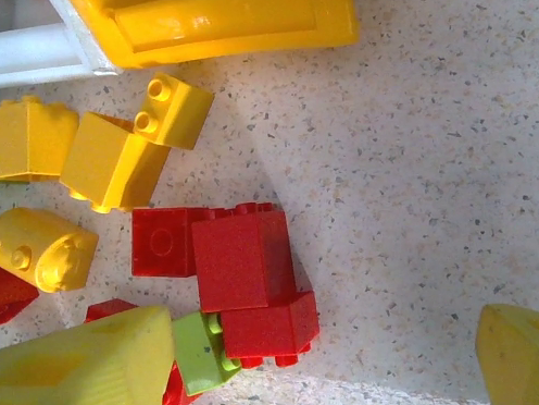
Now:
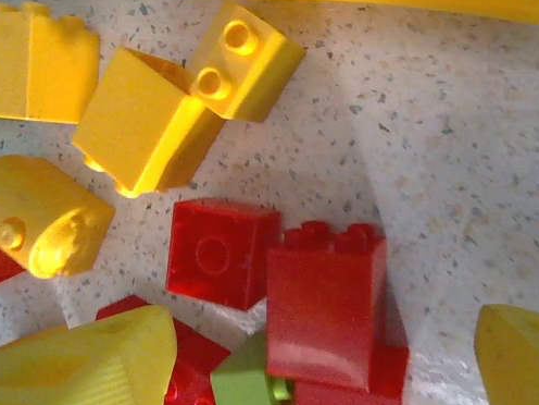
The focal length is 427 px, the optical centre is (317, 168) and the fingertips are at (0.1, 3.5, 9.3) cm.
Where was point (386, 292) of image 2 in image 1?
[291, 252]
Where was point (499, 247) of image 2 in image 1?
[358, 201]
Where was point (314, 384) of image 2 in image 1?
[232, 311]
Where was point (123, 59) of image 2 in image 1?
[88, 119]
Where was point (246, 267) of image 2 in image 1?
[183, 244]
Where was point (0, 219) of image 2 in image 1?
[13, 249]
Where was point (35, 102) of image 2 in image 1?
[33, 161]
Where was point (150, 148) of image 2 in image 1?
[110, 173]
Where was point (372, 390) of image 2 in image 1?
[270, 305]
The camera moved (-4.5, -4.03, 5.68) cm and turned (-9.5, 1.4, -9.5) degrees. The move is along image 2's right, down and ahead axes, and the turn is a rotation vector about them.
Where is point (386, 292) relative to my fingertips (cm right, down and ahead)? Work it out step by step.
Match in image 1: (291, 252)
Lens distortion: small
Corrected for the turn = (291, 252) rotated by (9.5, -1.4, 9.5) degrees = (274, 174)
Parallax in y = 174 - 292 = -118 px
Pixels from centre = 174 - 168 = 6 px
Depth = (focal length × move down - pixels from centre × move ahead) / parallax = (427 × (-4.03) - 6 × 5.68) / (-118) = (-1720.81 - 34.08) / (-118) = -1754.89 / (-118) = 14.9 cm
Right of the camera = (x - centre x) × depth / focal length = (386 - 317) × 14.9 / 427 = 2.4 cm
Down from the camera = (y - centre y) × depth / focal length = (292 - 168) × 14.9 / 427 = 4.3 cm
Offset = (right, down, depth) - fingertips = (2.4, 4.3, 14.9) - (0.1, 3.5, 9.3) = (2.3, 0.8, 5.6) cm
If I closed now, would that point be between the fingertips? no
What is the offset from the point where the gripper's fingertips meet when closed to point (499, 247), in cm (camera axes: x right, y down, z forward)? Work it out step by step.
Match in image 1: (358, 201)
Lens distortion: small
Corrected for the turn = (358, 201) rotated by (9.5, -1.4, 9.5) degrees = (347, 136)
Parallax in x = 347 - 499 = -152 px
Pixels from centre = 347 - 317 = 30 px
Depth = (focal length × move right - pixels from centre × move ahead) / parallax = (427 × (-4.5) - 30 × 5.68) / (-152) = (-1921.5 - 170.4) / (-152) = -2091.9 / (-152) = 13.8 cm
Right of the camera = (x - centre x) × depth / focal length = (499 - 317) × 13.8 / 427 = 5.9 cm
Down from the camera = (y - centre y) × depth / focal length = (247 - 168) × 13.8 / 427 = 2.6 cm
Offset = (right, down, depth) - fingertips = (5.9, 2.6, 13.8) - (0.1, 3.5, 9.3) = (5.8, -0.9, 4.5) cm
If I closed now, would that point be between the fingertips? no
